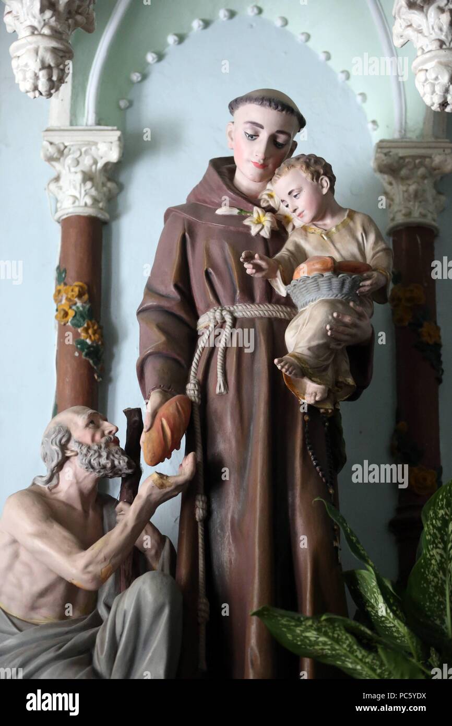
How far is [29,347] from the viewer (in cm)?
338

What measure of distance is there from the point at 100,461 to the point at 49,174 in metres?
1.22

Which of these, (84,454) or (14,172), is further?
(14,172)

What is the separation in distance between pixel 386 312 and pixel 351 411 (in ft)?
1.02

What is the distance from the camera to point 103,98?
3500 mm

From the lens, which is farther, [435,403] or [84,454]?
[435,403]

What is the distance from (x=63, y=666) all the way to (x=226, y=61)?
6.47 ft

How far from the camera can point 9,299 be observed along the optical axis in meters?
3.41

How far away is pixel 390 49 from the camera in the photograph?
3.51 meters

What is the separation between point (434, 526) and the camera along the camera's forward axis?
7.62ft

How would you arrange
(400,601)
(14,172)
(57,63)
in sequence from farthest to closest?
(14,172)
(57,63)
(400,601)

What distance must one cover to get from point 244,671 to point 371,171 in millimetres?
1640

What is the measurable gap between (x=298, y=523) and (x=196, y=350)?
489 millimetres

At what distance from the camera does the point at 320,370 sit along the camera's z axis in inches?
98.5

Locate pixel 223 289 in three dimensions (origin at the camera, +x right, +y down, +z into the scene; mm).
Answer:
(-6, -175, 2773)

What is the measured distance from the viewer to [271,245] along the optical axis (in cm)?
282

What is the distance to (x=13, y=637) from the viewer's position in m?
2.49

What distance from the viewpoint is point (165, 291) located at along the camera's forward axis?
281cm

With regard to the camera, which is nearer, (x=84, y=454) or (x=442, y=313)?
(x=84, y=454)

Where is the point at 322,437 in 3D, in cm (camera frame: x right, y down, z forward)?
(22, 17, 265)

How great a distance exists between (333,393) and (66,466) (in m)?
0.63

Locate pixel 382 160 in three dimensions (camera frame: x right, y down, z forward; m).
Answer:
(0.46, -0.59, 3.41)

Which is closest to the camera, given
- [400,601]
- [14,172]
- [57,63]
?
[400,601]
